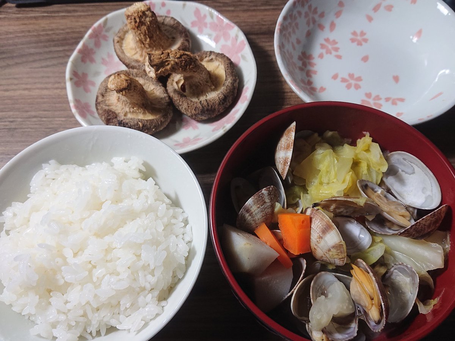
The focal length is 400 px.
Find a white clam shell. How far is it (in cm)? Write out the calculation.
Pixel: (400, 290)
Edges: (398, 321), (403, 263)
Apparent size = sqrt((403 - 398)**2 + (321 - 263)**2) = 58 px
Physical size ~ 2.9 cm
Distance from the camera = focal length * physical size / apparent size = 400 * 2.9 / 58 = 20.0 cm
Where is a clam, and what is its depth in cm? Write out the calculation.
Pixel: (411, 229)
Edges: (368, 227), (441, 220)
Apparent size = sqrt((441 - 368)**2 + (227 - 220)**2) = 73 px
Physical size ~ 3.7 cm
Distance from the camera = focal length * physical size / apparent size = 400 * 3.7 / 73 = 20.3 cm
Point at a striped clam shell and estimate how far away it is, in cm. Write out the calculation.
Pixel: (325, 238)
Edges: (311, 207), (338, 265)
Apparent size = sqrt((338 - 311)**2 + (265 - 207)**2) = 64 px
Physical size ~ 3.1 cm
Distance from the camera = focal length * physical size / apparent size = 400 * 3.1 / 64 = 19.4 cm
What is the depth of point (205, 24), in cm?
33.0
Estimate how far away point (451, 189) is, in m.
0.206
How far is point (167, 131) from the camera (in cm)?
29.7
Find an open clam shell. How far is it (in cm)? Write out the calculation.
Pixel: (380, 295)
Edges: (361, 259), (380, 331)
Apparent size = sqrt((380 - 361)**2 + (331 - 259)**2) = 74 px
Physical size ~ 3.5 cm
Distance from the camera = focal length * physical size / apparent size = 400 * 3.5 / 74 = 18.9 cm
